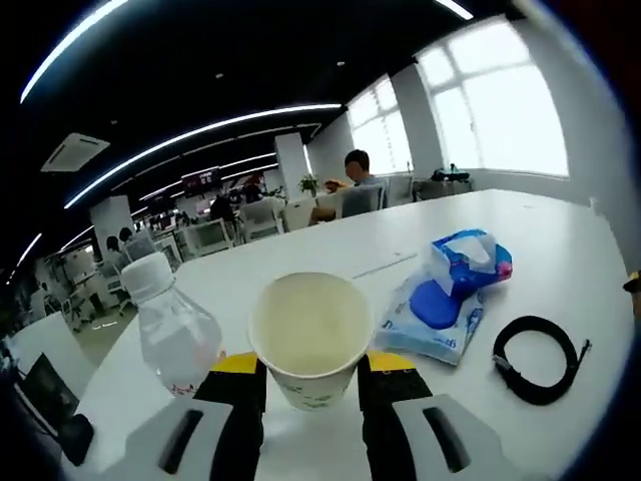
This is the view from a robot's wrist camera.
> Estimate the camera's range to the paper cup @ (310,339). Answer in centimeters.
About 12.5 centimeters
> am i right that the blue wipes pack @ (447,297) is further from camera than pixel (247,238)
No
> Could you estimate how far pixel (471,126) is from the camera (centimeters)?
About 168.9 centimeters
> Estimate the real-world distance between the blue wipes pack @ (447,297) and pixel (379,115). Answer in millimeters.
About 4064 millimeters
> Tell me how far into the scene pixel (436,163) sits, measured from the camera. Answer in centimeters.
About 244.6 centimeters
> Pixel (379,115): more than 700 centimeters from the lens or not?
No
